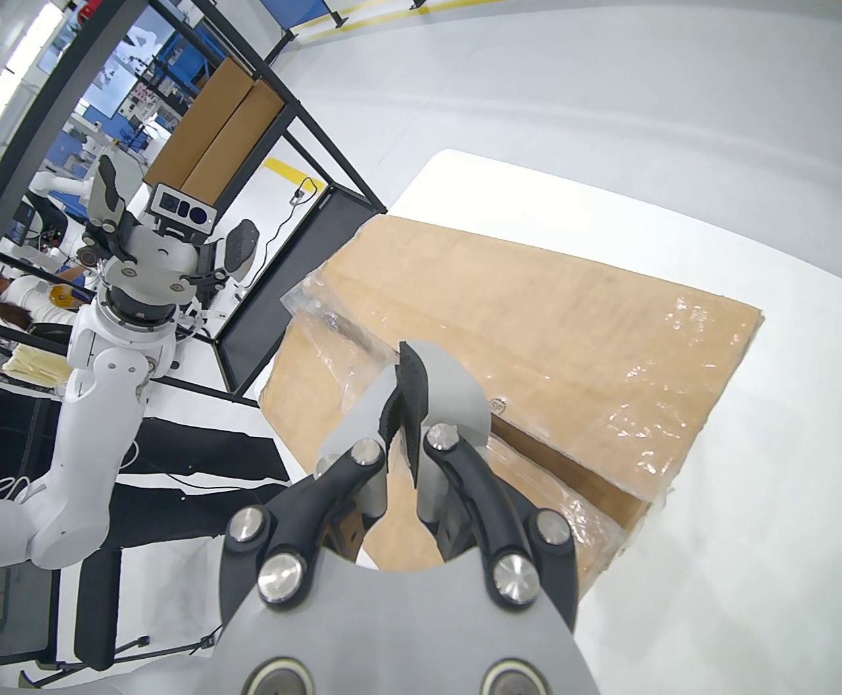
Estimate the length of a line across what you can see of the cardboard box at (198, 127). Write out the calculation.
Actual span ≈ 6.8 cm
Edge pixels: (184, 117), (214, 138)
Span in pixels = √((214 − 184)² + (138 − 117)²) = 37 px
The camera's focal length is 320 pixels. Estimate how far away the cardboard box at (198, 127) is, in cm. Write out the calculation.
Distance from the camera = focal length × actual span ÷ span in pixels = 320 × 6.8 ÷ 37 = 58.8 cm
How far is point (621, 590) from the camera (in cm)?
25.6
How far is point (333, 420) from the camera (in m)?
0.273
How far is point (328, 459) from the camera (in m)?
0.083
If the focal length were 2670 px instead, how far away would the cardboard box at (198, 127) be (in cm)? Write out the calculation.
Distance from the camera = focal length × actual span ÷ span in pixels = 2670 × 6.8 ÷ 37 = 490.7 cm
